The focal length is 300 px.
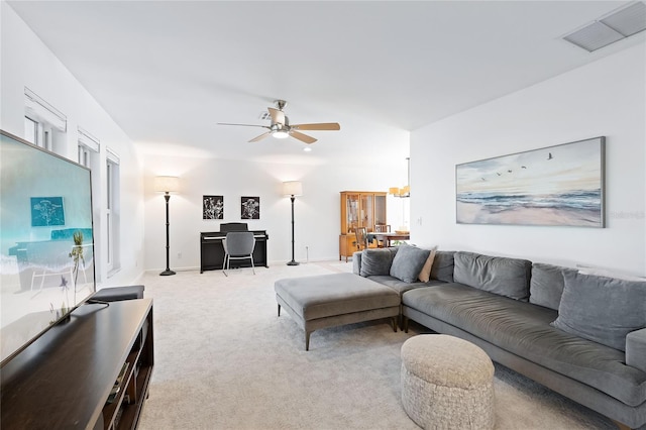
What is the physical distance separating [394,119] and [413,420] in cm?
325

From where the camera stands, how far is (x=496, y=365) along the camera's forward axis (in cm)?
239

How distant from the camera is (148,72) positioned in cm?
255

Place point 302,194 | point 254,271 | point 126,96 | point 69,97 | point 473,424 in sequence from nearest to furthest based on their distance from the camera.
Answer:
point 473,424 → point 69,97 → point 126,96 → point 254,271 → point 302,194

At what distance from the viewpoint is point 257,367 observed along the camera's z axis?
7.61ft

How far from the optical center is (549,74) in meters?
2.64

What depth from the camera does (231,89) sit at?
292 cm

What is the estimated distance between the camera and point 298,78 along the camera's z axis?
2684mm

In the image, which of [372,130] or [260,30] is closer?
[260,30]

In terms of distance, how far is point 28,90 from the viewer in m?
1.90

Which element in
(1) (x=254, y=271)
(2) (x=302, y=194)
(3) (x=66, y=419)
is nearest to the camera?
(3) (x=66, y=419)

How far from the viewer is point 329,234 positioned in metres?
7.55

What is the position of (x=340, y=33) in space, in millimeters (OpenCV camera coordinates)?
(117, -1203, 2021)

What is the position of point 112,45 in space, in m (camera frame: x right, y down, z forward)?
(-1.48, -1.19, 2.14)

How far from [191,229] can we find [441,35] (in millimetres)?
5850

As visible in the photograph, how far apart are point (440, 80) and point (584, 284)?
196cm

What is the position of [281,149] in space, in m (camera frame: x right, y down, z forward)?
(-0.79, -1.23, 5.75)

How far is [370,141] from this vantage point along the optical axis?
5109 millimetres

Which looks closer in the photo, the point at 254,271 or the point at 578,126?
the point at 578,126

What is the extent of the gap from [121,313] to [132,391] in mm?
436

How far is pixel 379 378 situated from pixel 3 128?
2.71 meters

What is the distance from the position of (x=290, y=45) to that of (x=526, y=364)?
8.69ft

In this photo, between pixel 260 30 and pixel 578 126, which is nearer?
pixel 260 30
